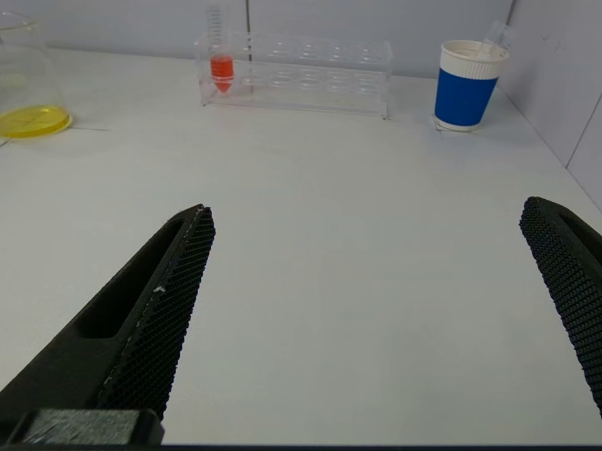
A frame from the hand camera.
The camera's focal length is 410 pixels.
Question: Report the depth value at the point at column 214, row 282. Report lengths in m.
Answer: Around 0.291 metres.

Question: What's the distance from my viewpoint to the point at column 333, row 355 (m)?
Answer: Around 0.245 metres.

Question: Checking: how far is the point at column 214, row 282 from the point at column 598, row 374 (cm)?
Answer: Around 24.5 centimetres.

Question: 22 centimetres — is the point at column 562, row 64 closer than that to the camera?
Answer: No.

